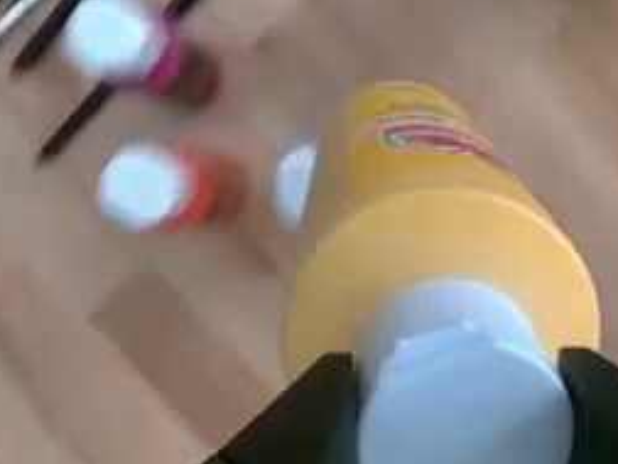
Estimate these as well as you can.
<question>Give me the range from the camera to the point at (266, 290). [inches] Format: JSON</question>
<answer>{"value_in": 14.9}</answer>
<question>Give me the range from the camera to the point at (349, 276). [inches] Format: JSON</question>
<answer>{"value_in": 4.5}</answer>
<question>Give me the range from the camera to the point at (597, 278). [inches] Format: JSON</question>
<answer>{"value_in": 13.9}</answer>
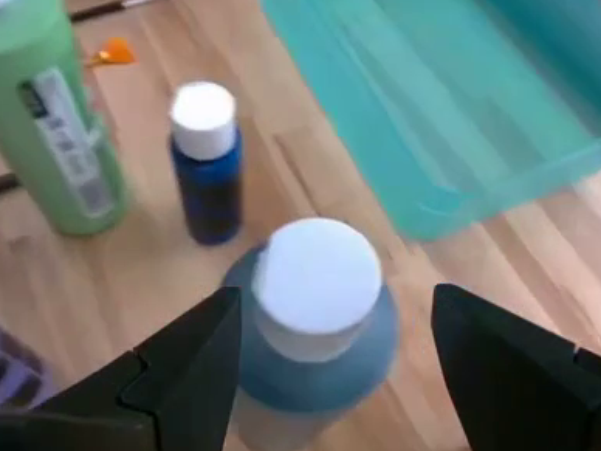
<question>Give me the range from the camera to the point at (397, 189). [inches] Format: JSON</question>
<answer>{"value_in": 10.9}</answer>
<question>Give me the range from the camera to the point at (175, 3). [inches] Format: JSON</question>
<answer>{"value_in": 14.9}</answer>
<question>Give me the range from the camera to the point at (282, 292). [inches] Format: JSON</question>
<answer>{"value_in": 4.0}</answer>
